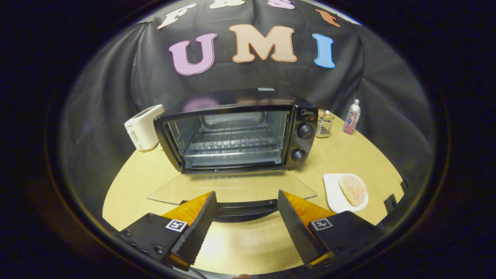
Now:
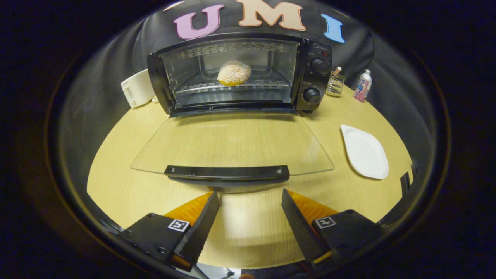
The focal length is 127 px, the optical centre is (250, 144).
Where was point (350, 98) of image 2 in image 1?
[339, 133]
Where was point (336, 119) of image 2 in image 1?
[322, 165]
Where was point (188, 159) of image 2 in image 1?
hidden
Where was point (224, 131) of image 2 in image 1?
[228, 188]
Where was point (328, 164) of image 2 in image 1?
hidden
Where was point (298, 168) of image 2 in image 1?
hidden
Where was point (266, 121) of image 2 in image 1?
[261, 177]
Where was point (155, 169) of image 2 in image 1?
hidden
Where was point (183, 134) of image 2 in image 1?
[195, 189]
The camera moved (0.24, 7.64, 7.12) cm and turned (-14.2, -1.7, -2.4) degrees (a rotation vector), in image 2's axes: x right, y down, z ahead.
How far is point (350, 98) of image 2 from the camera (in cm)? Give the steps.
Match in image 1: (339, 133)
Lens distortion: too large to triangulate
Depth by eye ≈ 41.5 cm
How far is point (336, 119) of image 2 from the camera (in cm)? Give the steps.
Match in image 1: (322, 165)
Lens distortion: too large to triangulate
Depth by eye ≈ 28.4 cm
